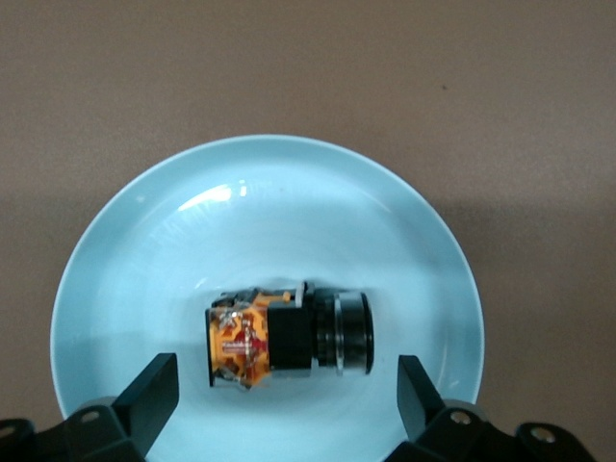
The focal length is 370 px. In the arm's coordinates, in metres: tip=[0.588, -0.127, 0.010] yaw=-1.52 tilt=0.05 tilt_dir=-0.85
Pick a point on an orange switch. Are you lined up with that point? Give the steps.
Orange switch: pixel (290, 337)
Where the gripper would land: (287, 376)
Error right in the picture ≈ 0.002 m
Error up in the picture ≈ 0.022 m
Picture right, in the arm's axes = (cos(yaw), sin(yaw)) = (cos(-1.52), sin(-1.52)) = (0.051, -0.999)
Picture up, in the arm's axes = (-sin(yaw), cos(yaw)) = (0.999, 0.051)
Move = error right * picture right + error up * picture up = 0.002 * (0.051, -0.999) + 0.022 * (0.999, 0.051) = (0.022, -0.001) m
Target = tip + move = (0.588, -0.127) + (0.022, -0.001) = (0.610, -0.128) m
Length of the move = sqrt(0.022^2 + (-0.001)^2) = 0.022 m
Lined up (within 0.02 m)? 0.022 >= 0.02, so no
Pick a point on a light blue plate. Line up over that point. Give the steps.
Light blue plate: pixel (269, 192)
Where the gripper would land: (287, 376)
Error right in the picture ≈ -0.006 m
Error up in the picture ≈ 0.080 m
Picture right, in the arm's axes = (cos(yaw), sin(yaw)) = (cos(-1.52), sin(-1.52)) = (0.051, -0.999)
Picture up, in the arm's axes = (-sin(yaw), cos(yaw)) = (0.999, 0.051)
Move = error right * picture right + error up * picture up = -0.006 * (0.051, -0.999) + 0.080 * (0.999, 0.051) = (0.080, 0.010) m
Target = tip + move = (0.588, -0.127) + (0.080, 0.010) = (0.668, -0.117) m
Length of the move = sqrt(0.080^2 + 0.010^2) = 0.081 m
Already lined up (within 0.02 m)? 0.081 >= 0.02, so no
